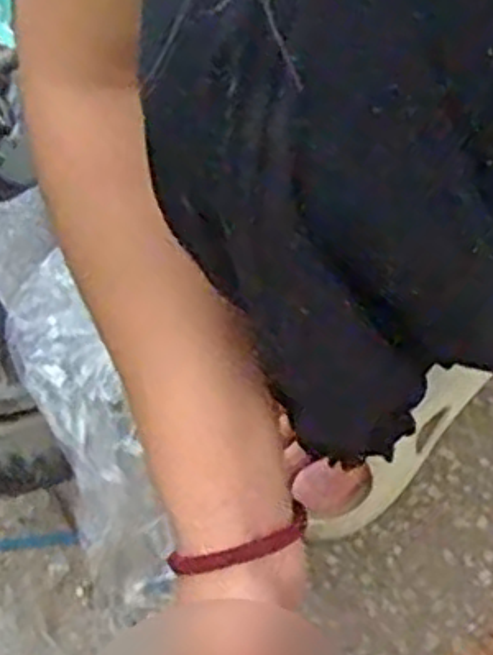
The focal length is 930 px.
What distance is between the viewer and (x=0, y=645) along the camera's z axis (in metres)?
0.479

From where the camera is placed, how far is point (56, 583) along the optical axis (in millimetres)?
502

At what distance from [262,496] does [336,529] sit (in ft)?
0.458

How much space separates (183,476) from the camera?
0.392 metres

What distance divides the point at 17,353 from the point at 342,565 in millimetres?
220

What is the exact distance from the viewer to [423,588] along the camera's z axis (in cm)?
52.5

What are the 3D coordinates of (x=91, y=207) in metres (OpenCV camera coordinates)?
(-0.062, -0.047, 0.372)

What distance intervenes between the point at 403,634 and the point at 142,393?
225 millimetres

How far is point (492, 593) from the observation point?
1.723 feet

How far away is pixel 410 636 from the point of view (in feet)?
1.668

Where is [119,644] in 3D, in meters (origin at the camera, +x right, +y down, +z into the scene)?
(-0.066, 0.166, 0.466)

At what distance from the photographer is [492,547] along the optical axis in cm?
54.1

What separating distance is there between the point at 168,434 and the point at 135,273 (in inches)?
2.77

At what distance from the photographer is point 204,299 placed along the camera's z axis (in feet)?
1.246

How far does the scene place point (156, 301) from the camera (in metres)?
0.380

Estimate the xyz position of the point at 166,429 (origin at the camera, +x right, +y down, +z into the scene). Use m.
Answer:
(-0.034, 0.044, 0.395)
